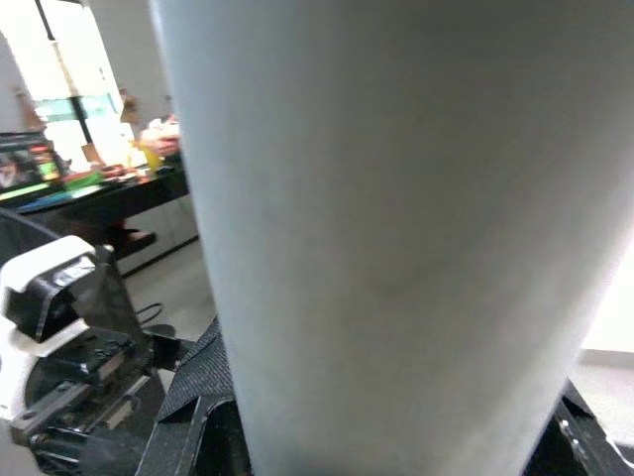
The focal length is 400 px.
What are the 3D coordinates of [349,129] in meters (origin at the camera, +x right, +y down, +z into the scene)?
(0.004, -0.012, 0.047)

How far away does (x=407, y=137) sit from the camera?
46mm

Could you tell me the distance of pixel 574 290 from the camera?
0.176ft

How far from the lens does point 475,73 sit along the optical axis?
4.5 cm

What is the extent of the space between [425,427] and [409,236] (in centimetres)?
3.1

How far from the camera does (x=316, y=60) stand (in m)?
0.046

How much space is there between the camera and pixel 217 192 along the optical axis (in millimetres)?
55

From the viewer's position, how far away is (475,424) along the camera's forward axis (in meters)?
0.061

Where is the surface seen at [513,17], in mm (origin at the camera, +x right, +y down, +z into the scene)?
(21, -23, 42)

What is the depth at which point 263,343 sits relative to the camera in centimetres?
6.0

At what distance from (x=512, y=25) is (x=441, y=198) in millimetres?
20

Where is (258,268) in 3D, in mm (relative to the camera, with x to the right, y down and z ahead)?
(-8, 5, 56)

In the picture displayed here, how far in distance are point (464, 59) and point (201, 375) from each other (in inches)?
2.49

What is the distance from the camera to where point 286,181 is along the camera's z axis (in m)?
0.050

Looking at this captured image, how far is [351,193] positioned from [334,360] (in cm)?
2.3

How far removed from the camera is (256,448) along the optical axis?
6.5cm
